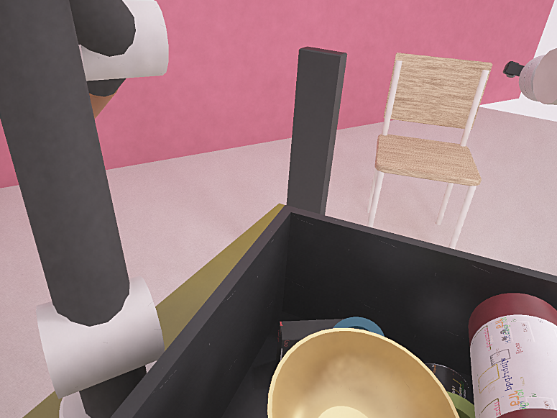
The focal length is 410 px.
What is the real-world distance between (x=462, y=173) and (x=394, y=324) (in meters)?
1.412

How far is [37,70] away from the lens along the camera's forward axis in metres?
0.290

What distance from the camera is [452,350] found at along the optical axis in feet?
1.667

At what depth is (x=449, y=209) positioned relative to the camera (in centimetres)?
241.4

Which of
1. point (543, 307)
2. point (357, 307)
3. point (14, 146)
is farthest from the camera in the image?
point (357, 307)

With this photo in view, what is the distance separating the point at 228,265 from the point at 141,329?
31.6 cm

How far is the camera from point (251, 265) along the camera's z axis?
0.419 metres

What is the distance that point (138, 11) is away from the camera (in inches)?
17.67

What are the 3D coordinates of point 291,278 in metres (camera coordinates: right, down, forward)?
(0.017, 0.094, 0.556)

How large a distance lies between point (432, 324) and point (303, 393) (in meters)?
0.229

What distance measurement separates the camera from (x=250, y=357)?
49.9 cm

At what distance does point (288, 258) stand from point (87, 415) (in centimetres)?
27.9

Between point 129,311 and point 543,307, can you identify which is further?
point 543,307

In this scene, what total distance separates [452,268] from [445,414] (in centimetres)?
17.9

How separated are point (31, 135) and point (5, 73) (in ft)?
0.144

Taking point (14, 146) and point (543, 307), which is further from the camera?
point (543, 307)

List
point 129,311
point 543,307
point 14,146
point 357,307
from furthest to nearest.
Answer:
point 357,307, point 543,307, point 129,311, point 14,146

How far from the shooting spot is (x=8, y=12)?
0.276 meters

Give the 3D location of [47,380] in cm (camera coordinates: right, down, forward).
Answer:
(-73.4, 54.5, 131.3)

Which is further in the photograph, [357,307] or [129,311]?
[357,307]

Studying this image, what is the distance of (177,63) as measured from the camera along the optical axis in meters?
2.500

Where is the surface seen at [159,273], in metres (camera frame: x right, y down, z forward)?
(-0.510, 0.279, 1.780)

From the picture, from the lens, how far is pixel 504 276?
43.7cm
